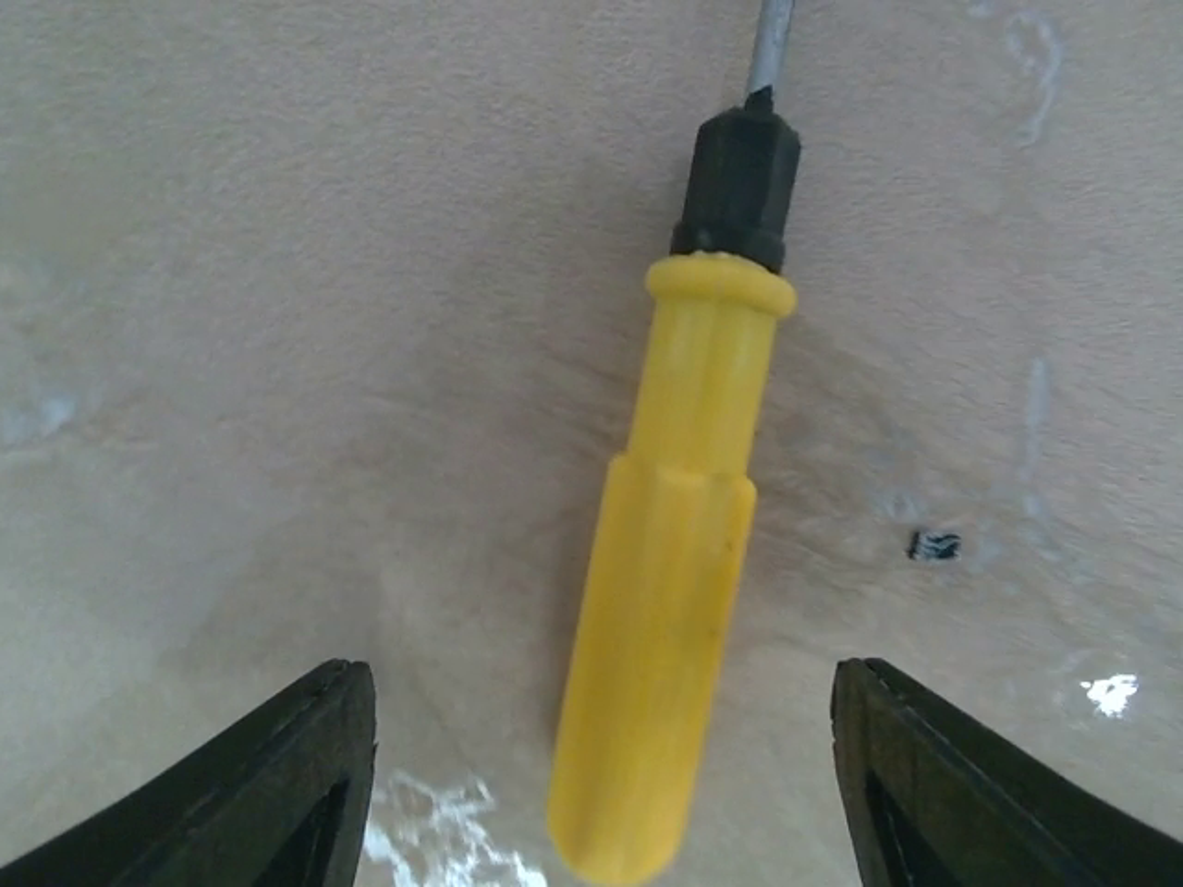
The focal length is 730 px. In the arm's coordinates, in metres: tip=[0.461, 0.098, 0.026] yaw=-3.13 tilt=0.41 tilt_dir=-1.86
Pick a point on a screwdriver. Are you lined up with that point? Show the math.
Screwdriver: at (679, 494)
Going straight down, the gripper lands at: (603, 701)
Offset right in the image ≈ 0.008 m
Offset up in the image ≈ 0.029 m
Image right, in the arm's axes = (cos(yaw), sin(yaw)) = (cos(-3.13), sin(-3.13)) = (-1.000, -0.012)
Image up, in the arm's axes = (-sin(yaw), cos(yaw)) = (0.012, -1.000)
Move = offset right × image right + offset up × image up = 0.008 × (-1.000, -0.012) + 0.029 × (0.012, -1.000) = (-0.008, -0.029) m
New position = tip + move = (0.461, 0.098) + (-0.008, -0.029) = (0.453, 0.069) m
Length of the move = √((-0.008)² + (-0.029)²) = 0.030 m
Lined up (within 0.02 m)? 0.030 ≥ 0.02, so no
